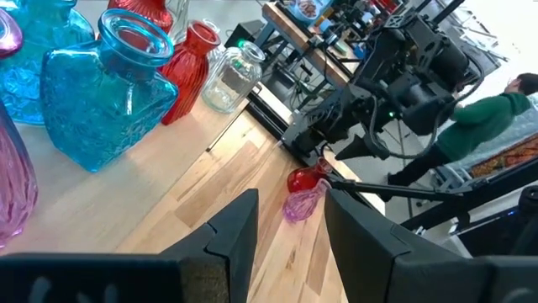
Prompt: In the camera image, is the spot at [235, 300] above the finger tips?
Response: No.

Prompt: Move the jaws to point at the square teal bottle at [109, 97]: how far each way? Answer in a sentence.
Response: The lateral and vertical move bringing the gripper in line with the square teal bottle at [109, 97] is 0.120 metres to the left and 0.029 metres up.

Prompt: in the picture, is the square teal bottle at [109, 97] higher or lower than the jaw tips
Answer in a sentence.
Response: In the picture, the square teal bottle at [109, 97] appears higher than the jaw tips.

